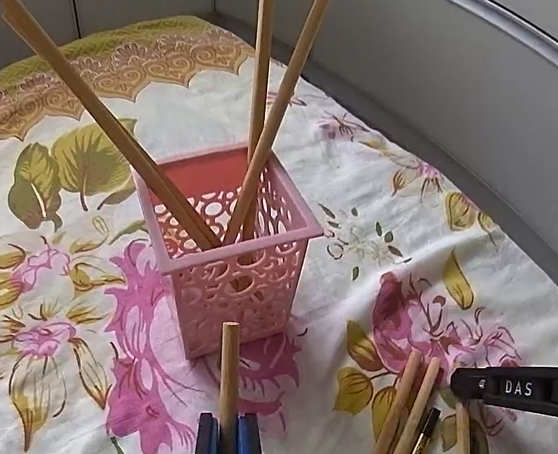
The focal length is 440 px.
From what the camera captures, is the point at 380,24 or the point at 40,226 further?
the point at 380,24

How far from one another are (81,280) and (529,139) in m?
0.724

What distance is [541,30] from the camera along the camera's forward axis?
57.0cm

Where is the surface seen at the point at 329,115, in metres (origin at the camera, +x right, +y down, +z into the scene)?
(0.053, -0.117, 0.454)

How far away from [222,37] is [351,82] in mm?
475

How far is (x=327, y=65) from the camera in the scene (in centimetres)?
99.6

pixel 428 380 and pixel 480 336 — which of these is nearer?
pixel 428 380

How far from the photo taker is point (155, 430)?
0.230 meters

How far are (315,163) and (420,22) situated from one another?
53.7 cm

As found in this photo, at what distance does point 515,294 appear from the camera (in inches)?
12.96

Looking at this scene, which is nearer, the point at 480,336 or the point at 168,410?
the point at 168,410

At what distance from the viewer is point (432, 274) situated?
1.084ft

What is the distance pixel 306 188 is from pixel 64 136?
9.32 inches

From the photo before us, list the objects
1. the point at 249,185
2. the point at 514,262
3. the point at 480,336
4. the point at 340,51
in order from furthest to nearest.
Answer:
the point at 340,51, the point at 514,262, the point at 480,336, the point at 249,185

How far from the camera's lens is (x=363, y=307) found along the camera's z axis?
29.8 centimetres

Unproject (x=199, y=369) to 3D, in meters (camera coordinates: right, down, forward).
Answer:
(-0.049, 0.087, 0.261)

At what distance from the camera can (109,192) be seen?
35.2 cm

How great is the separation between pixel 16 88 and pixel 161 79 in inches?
6.84

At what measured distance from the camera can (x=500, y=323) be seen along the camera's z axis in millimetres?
310

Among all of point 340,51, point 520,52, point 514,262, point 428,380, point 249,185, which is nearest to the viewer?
point 249,185

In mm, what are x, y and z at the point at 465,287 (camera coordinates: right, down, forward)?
(148, 41, 328)

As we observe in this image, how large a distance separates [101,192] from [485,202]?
0.739 meters

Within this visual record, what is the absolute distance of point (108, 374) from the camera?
0.250 m
